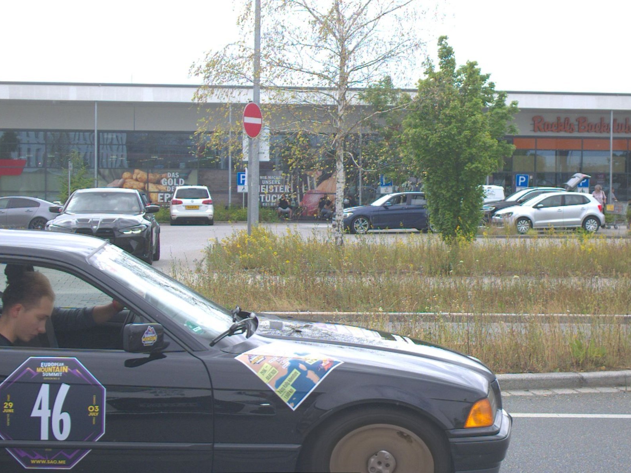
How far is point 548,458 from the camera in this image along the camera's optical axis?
7877 mm

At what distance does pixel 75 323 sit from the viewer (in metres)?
5.78

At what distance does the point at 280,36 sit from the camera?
953 inches

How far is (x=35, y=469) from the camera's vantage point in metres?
5.62

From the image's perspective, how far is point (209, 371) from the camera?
5843mm

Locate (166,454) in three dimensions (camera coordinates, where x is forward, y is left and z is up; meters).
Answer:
(5.63, 0.62, -0.90)

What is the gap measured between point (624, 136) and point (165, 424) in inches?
2711

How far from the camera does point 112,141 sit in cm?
6855

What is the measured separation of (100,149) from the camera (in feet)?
225

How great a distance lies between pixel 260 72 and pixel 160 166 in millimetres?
45346

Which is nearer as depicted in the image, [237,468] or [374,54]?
[237,468]

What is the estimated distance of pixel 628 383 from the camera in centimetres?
1007

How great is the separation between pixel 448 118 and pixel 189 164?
4049 cm

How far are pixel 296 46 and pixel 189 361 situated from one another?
18.2 m

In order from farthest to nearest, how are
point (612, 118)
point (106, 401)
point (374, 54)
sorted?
point (612, 118) > point (374, 54) > point (106, 401)

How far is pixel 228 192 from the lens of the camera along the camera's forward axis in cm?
6945

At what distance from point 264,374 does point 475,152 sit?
23.4 meters

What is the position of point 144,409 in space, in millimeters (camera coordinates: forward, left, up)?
(5616, 710, -715)

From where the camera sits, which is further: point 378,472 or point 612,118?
point 612,118

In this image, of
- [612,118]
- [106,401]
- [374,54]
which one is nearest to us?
[106,401]

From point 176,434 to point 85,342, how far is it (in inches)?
21.8

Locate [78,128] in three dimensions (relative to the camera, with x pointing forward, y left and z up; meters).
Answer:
(68.28, 11.97, 5.41)

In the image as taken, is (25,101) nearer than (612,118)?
Yes
